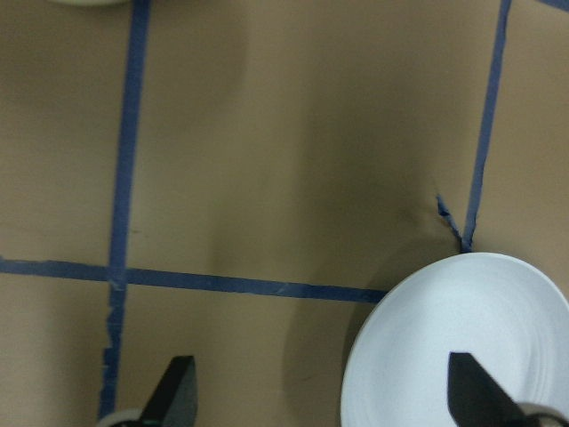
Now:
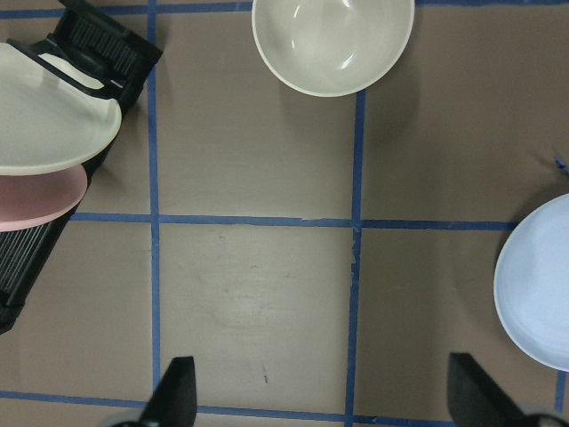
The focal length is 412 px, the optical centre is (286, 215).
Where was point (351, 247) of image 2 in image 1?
[105, 319]
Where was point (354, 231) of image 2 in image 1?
[112, 290]
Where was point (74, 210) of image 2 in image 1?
out of view
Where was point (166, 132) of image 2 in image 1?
out of view
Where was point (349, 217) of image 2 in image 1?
[104, 262]
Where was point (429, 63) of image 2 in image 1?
[273, 13]
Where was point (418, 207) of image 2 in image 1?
[232, 255]
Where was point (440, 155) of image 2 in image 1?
[276, 170]
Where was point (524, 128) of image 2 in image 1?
[402, 148]
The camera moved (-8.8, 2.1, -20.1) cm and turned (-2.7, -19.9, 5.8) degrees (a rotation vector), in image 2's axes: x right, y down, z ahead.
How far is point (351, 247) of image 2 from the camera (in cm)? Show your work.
In image 1: (105, 319)
Lens distortion: small
Without the rotation = (105, 319) rotated by (2.7, 19.9, -5.8) degrees = (269, 300)
Shift in x = 269 − 351 = -82 px
Pixels from centre = 269 − 286 = -17 px
Depth = (focal length × move right − pixels from centre × move ahead) ÷ shift = (412 × (-8.8) − (-17) × (-20.1)) ÷ (-82) = (-3625.6 − 341.7) ÷ (-82) = -3967.3 ÷ (-82) = 48.4 cm
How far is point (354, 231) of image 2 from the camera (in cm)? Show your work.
In image 1: (112, 290)
Lens distortion: small
Without the rotation = (112, 290) rotated by (2.7, 19.9, -5.8) degrees = (272, 274)
Shift in x = 272 − 354 = -82 px
Pixels from centre = 272 − 286 = -14 px
Depth = (focal length × move right − pixels from centre × move ahead) ÷ shift = (412 × (-8.8) − (-14) × (-20.1)) ÷ (-82) = (-3625.6 − 281.4) ÷ (-82) = -3907 ÷ (-82) = 47.6 cm
